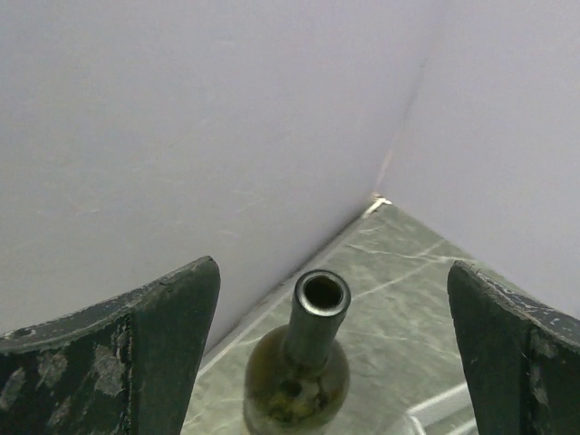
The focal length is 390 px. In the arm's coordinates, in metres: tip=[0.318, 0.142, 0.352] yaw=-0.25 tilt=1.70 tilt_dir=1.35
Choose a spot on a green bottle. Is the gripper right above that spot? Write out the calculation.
Green bottle: pixel (297, 369)
Where the gripper would land: (284, 415)
Offset right in the image ~ 0.003 m
Offset up in the image ~ 0.020 m
Image right, in the arm's axes = (cos(yaw), sin(yaw)) = (cos(-0.25), sin(-0.25)) = (0.969, -0.247)
Image up, in the arm's axes = (-sin(yaw), cos(yaw)) = (0.247, 0.969)
Move = offset right * image right + offset up * image up = 0.003 * (0.969, -0.247) + 0.020 * (0.247, 0.969) = (0.008, 0.019) m
Goal = tip + move = (0.318, 0.142) + (0.008, 0.019) = (0.326, 0.161) m
Distance to move = sqrt(0.008**2 + 0.019**2) = 0.021 m
Lined up (within 0.02 m)? 0.021 >= 0.02, so no
